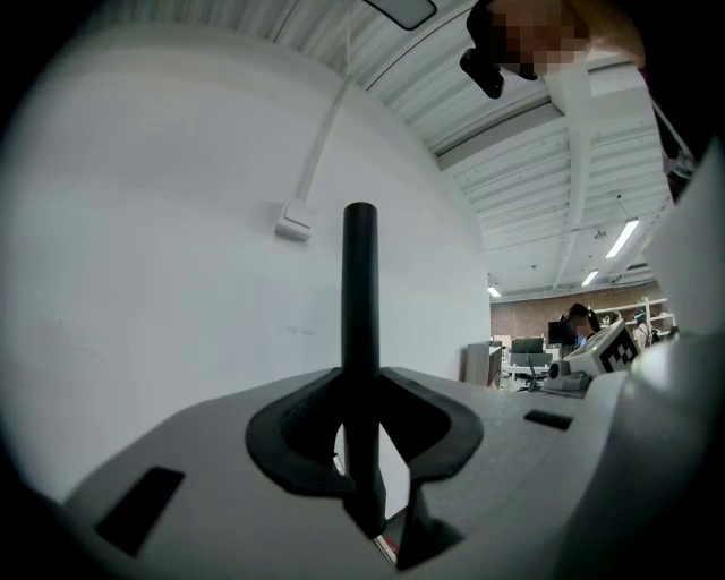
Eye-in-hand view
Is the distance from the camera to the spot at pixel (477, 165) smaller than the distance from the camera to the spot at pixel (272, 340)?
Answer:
no
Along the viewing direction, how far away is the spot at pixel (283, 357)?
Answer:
34.9 centimeters
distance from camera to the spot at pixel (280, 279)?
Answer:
37.5 centimeters
